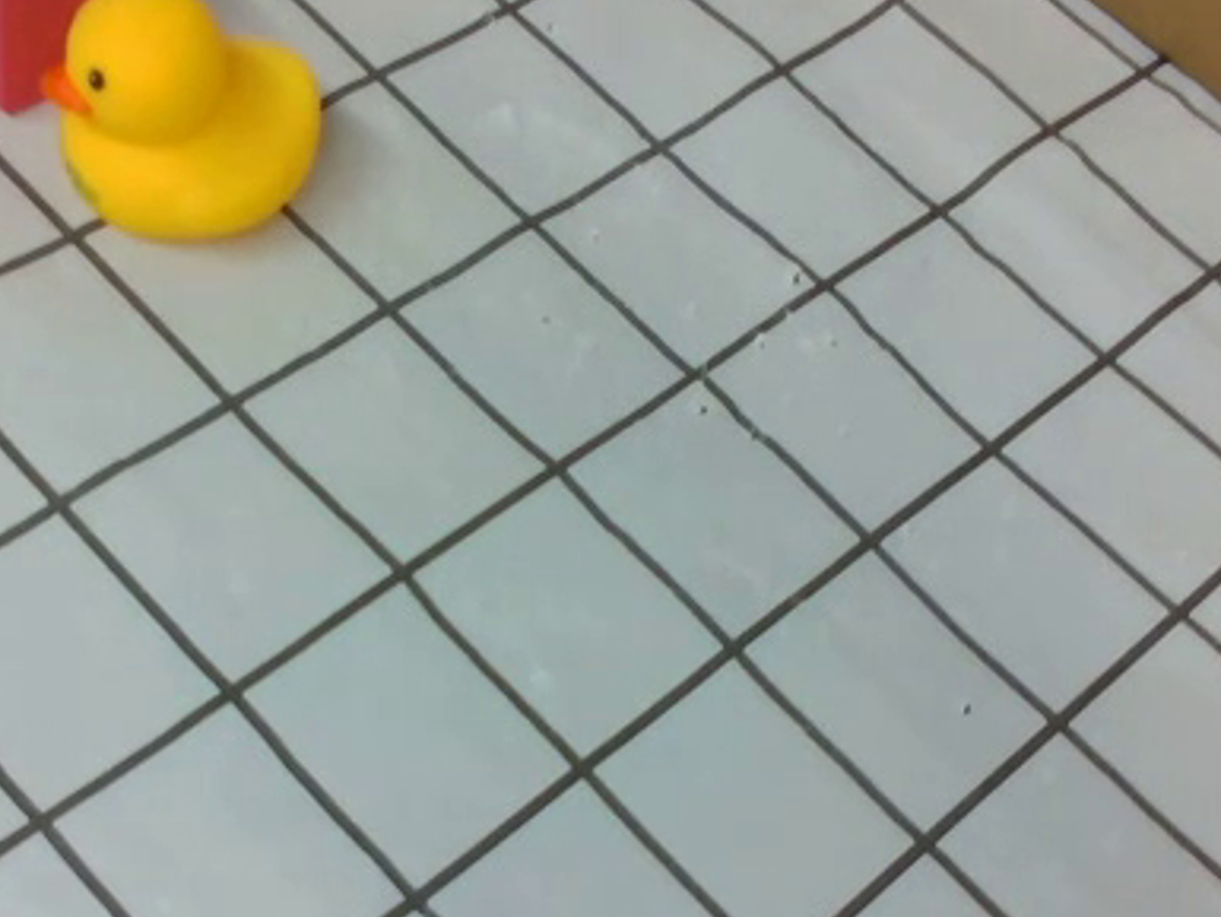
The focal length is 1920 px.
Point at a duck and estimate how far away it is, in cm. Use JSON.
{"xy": [182, 103], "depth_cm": 35.6}
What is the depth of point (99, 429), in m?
0.35
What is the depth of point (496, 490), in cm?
36.2
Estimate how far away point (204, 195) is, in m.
0.37
